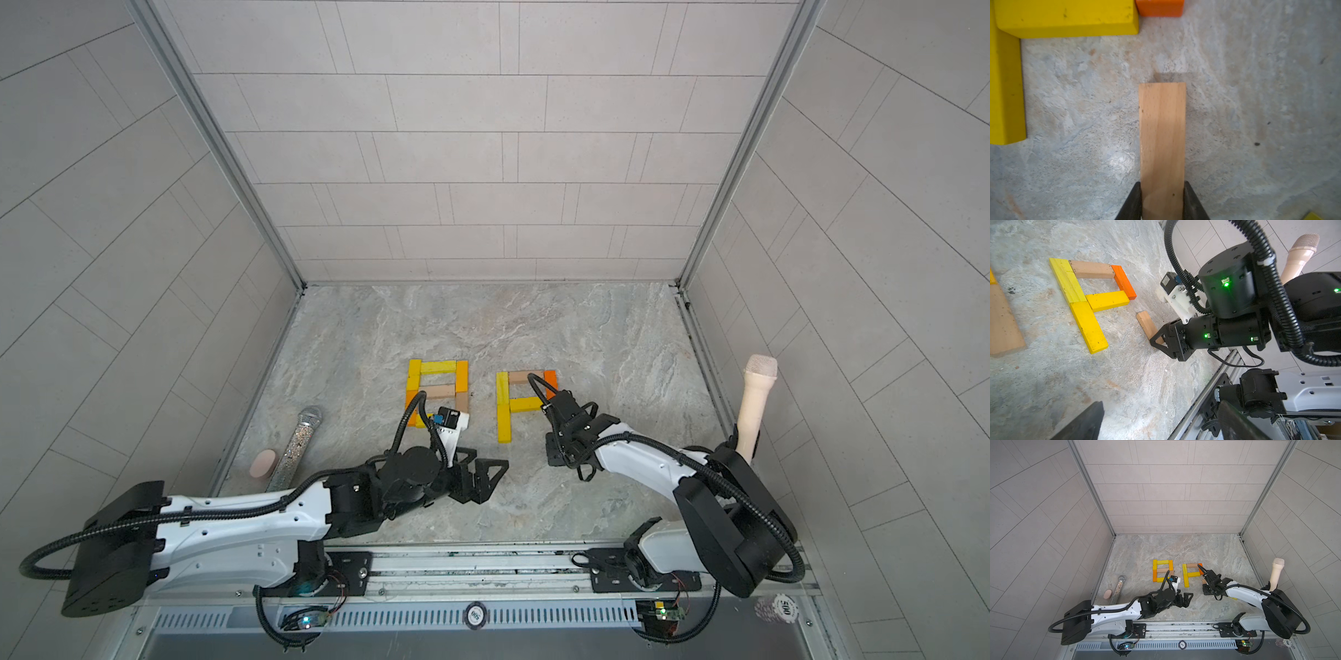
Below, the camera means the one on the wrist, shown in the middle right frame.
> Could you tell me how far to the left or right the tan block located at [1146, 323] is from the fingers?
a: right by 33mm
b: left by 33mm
b: left by 33mm
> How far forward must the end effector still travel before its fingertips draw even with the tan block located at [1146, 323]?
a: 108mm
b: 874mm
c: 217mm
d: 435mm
c: 217mm
